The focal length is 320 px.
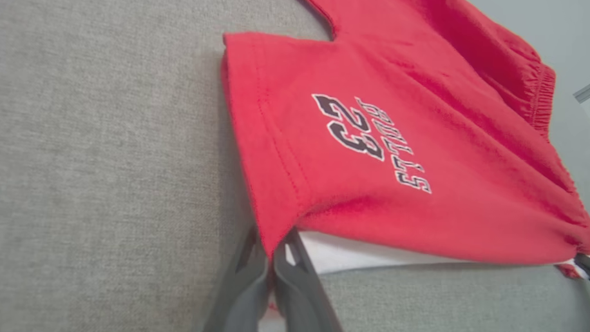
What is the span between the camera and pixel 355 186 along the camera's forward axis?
13.1cm

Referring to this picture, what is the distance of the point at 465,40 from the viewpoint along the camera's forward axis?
0.303m

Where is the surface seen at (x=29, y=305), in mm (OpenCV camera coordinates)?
(-86, 44, 90)

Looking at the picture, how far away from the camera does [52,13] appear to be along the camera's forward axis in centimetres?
14.0

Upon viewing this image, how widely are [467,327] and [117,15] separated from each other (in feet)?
0.841

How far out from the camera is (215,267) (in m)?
0.123

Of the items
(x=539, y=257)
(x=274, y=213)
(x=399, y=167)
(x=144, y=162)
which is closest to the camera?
(x=274, y=213)

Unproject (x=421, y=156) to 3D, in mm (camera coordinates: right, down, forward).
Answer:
(69, -5, 180)

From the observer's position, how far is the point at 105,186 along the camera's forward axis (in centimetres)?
11.7

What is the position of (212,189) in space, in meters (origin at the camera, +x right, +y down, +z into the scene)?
(-0.037, 0.010, 0.138)

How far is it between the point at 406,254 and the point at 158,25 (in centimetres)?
17.7

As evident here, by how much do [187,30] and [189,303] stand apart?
0.457 ft

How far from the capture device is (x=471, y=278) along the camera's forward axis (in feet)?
0.657

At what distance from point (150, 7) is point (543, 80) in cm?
32.9

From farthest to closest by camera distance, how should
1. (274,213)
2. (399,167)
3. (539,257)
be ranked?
(539,257) → (399,167) → (274,213)

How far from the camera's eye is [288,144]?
12.7 centimetres

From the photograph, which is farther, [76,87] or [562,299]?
[562,299]

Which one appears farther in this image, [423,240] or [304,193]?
[423,240]

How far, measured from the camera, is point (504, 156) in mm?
234

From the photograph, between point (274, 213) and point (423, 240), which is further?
point (423, 240)

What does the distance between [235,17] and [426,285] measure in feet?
0.638

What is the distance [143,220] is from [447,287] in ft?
0.568

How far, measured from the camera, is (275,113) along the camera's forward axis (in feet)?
0.466
